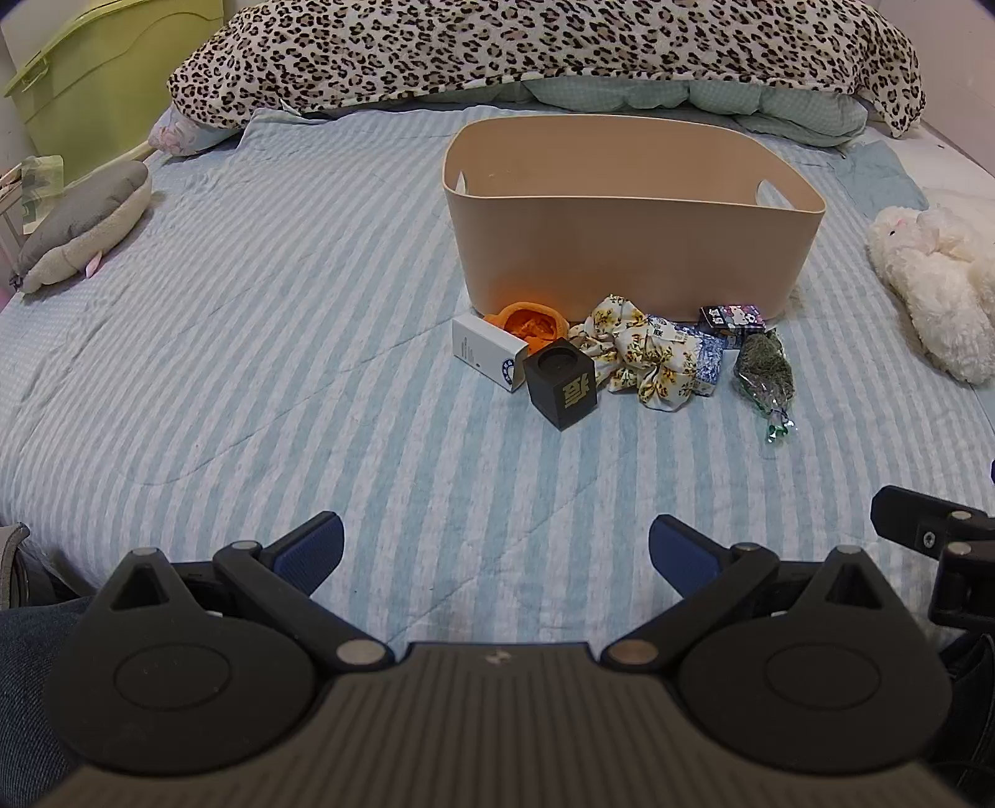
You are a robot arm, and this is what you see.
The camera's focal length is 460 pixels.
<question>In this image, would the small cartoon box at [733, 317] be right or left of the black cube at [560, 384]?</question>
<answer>right</answer>
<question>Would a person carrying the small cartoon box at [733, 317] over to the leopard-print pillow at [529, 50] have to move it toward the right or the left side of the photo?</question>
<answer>left</answer>
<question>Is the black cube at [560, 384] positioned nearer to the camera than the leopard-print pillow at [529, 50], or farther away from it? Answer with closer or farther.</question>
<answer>closer</answer>
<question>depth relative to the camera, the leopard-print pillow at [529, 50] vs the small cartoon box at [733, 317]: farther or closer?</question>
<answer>farther</answer>
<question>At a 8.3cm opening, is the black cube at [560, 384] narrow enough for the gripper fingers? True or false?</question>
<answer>true</answer>
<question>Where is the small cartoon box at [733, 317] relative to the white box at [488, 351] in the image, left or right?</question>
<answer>right</answer>
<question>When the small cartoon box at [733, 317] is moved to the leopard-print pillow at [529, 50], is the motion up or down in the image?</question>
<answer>up</answer>
